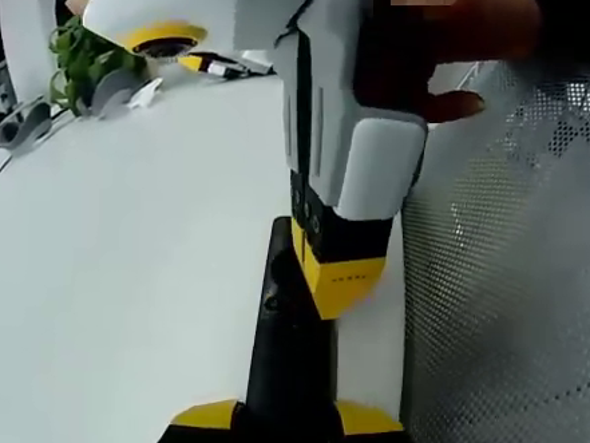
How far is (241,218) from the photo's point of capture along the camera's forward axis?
19.9 cm

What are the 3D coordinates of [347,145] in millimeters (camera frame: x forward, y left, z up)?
(65, -12, 18)

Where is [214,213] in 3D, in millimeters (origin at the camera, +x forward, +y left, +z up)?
(203, 59, 7)

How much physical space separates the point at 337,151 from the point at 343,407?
0.089 metres

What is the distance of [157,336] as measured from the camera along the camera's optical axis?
131 mm

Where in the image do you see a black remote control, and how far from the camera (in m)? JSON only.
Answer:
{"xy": [281, 347], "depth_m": 0.121}

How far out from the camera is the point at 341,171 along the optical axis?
6.9 cm

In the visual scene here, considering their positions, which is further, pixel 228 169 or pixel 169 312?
pixel 228 169

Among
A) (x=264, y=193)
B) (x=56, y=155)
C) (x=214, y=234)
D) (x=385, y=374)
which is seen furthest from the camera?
(x=56, y=155)

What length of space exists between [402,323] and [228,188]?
16.6cm

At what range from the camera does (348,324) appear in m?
0.143

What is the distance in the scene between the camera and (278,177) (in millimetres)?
238

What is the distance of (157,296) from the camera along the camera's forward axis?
150mm

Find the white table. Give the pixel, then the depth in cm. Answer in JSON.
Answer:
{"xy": [87, 307], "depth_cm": 14.1}

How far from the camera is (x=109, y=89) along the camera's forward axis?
0.403m

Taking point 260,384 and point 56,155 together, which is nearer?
point 260,384

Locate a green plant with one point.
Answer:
[80, 59]

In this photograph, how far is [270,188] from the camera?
0.227 m

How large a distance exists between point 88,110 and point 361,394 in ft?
2.185

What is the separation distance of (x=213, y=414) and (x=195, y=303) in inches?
3.07
